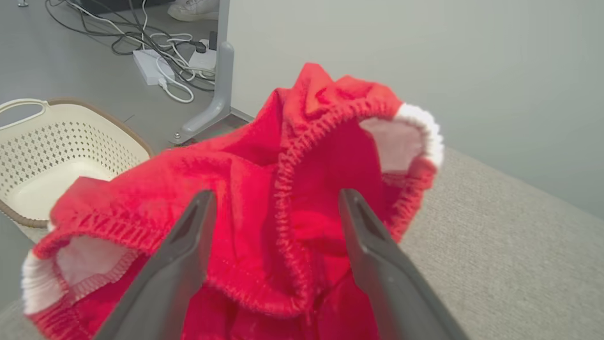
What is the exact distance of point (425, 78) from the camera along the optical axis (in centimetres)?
60.3

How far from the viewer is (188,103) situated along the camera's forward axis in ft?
3.24

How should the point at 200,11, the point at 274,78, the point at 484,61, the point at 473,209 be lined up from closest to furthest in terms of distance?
the point at 473,209 < the point at 484,61 < the point at 274,78 < the point at 200,11

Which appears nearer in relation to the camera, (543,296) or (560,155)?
(543,296)

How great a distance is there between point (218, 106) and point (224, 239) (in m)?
0.75

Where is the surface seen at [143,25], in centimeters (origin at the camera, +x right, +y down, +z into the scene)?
(-68.9, -63.3, 133.1)

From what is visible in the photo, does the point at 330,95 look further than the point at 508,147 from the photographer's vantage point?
No

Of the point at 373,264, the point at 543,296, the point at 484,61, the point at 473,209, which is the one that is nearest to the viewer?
the point at 373,264

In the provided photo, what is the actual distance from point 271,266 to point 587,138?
652 mm

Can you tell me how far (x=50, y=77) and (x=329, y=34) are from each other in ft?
2.98

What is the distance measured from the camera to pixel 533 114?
554 mm

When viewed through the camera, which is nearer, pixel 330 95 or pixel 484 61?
pixel 330 95

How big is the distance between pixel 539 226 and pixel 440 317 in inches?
11.11

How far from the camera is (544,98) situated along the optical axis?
1.753 ft

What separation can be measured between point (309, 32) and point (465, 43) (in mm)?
290

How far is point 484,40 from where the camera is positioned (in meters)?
0.53

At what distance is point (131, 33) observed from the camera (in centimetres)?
124.0

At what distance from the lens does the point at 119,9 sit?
136.9cm

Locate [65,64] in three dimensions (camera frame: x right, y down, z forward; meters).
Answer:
(-0.804, -0.361, 1.011)

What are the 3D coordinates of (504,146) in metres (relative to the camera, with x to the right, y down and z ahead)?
(0.377, -0.044, 0.602)

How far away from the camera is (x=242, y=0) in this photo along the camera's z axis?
2.239ft

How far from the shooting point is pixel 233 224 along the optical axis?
0.12m

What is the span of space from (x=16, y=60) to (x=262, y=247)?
4.378 feet
